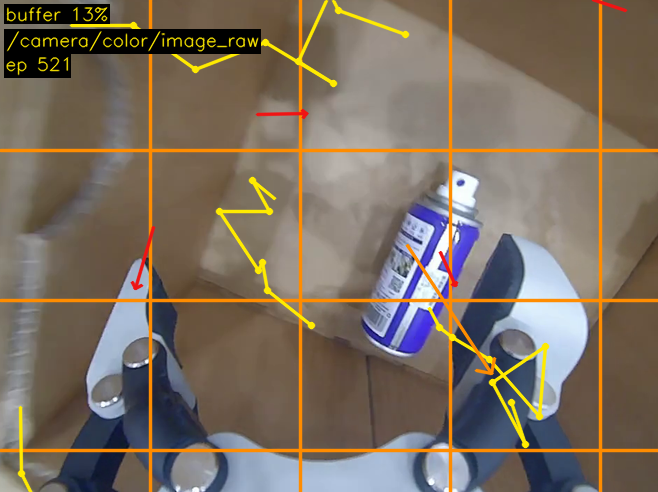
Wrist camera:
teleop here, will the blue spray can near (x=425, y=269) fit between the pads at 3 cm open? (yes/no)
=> no
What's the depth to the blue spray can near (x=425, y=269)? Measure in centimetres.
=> around 19.2 cm
